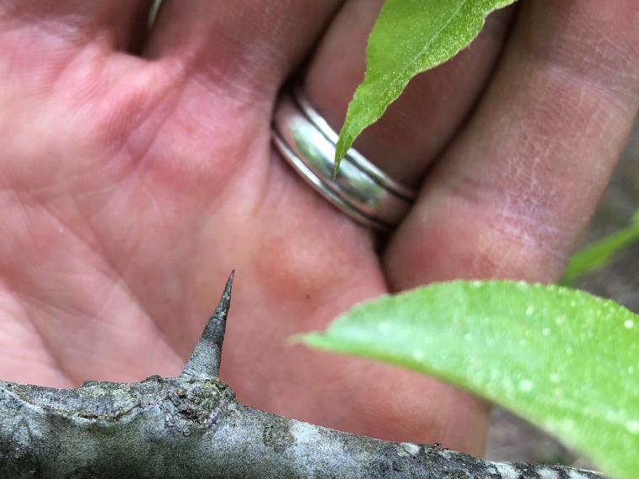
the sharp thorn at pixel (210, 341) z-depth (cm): 12.1
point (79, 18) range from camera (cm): 17.1
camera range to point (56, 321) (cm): 16.6
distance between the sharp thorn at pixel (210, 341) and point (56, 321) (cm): 5.1
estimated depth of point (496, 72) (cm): 16.8
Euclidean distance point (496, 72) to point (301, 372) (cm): 5.4
